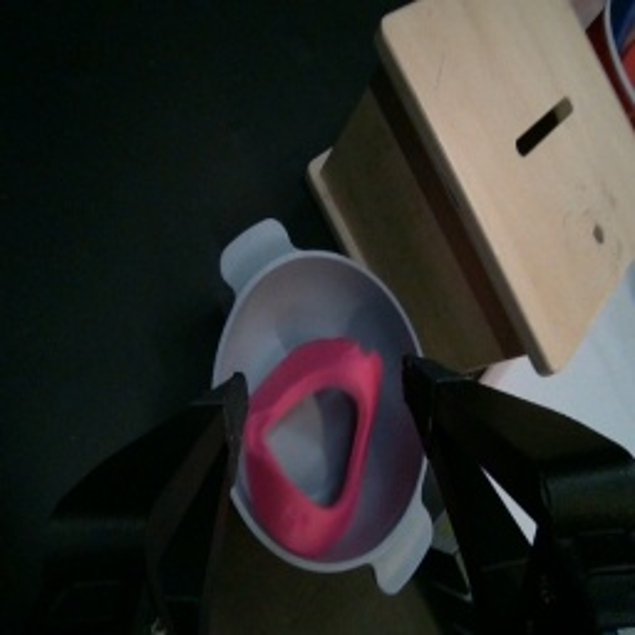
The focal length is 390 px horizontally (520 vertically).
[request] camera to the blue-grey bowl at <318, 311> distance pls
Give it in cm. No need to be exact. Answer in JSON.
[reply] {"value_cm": 24}
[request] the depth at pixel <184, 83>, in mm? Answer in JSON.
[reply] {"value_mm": 262}
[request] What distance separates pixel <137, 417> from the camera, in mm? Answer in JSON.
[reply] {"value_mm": 212}
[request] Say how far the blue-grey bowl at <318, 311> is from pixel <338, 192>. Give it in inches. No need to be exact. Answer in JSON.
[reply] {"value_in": 3}
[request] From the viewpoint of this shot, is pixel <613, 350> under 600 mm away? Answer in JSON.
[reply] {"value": true}
